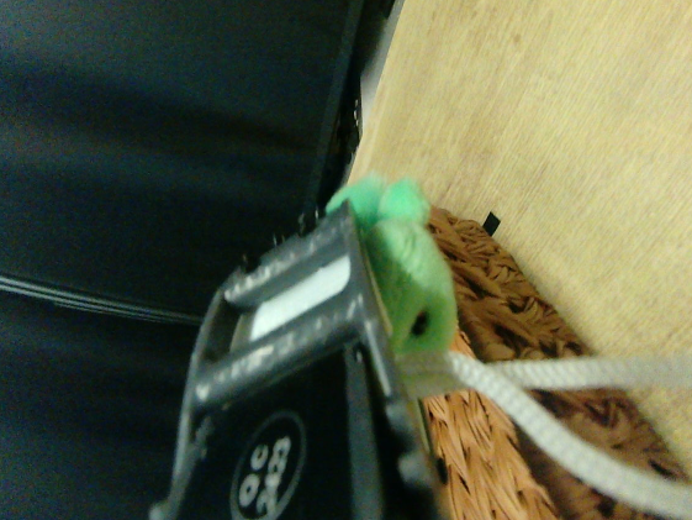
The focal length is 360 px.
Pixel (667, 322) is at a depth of 0.144 metres.
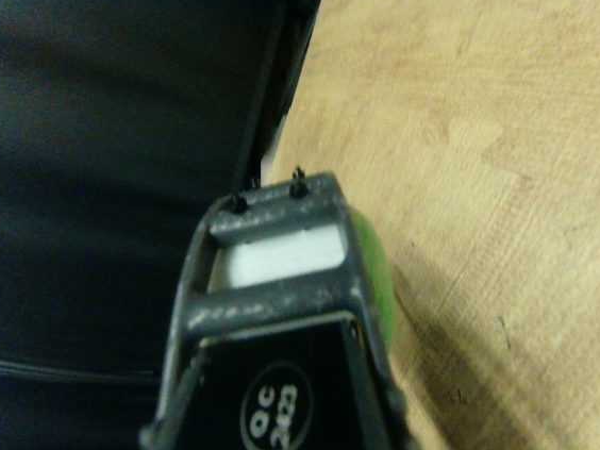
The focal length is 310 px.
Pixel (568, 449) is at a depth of 0.118 metres.
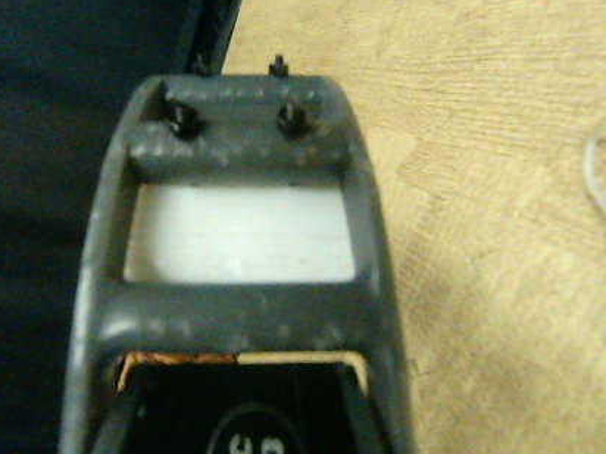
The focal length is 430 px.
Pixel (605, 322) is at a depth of 0.128 metres.
